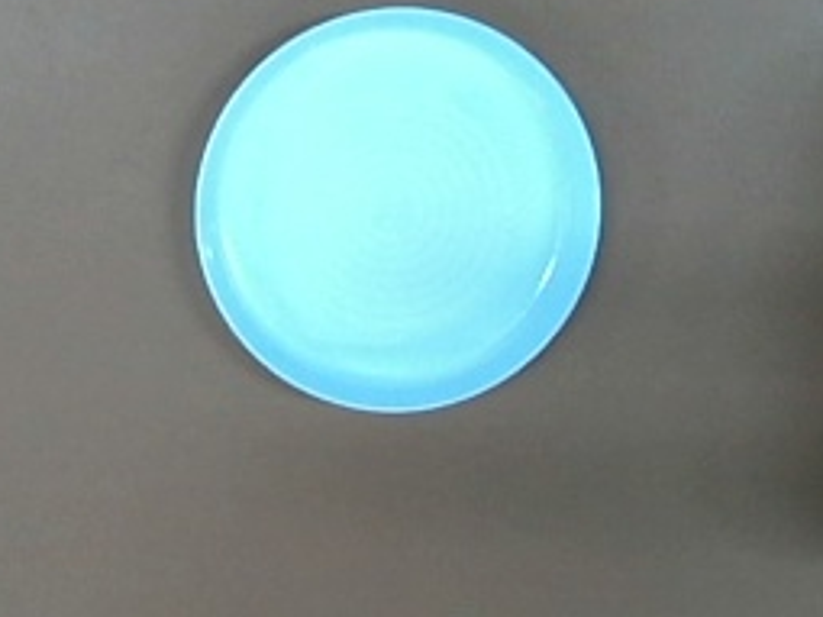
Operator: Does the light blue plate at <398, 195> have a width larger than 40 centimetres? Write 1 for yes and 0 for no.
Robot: 0
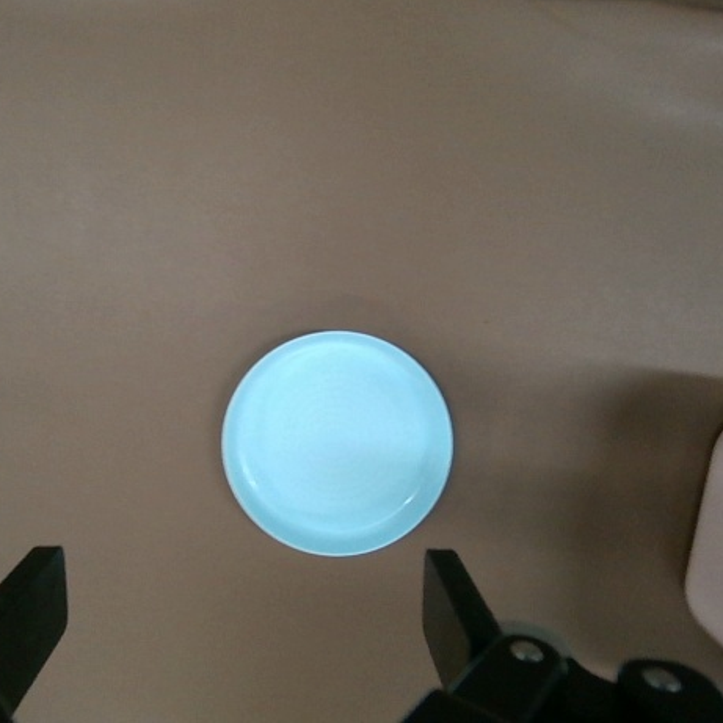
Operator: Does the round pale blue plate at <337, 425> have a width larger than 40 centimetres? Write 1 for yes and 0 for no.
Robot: 0
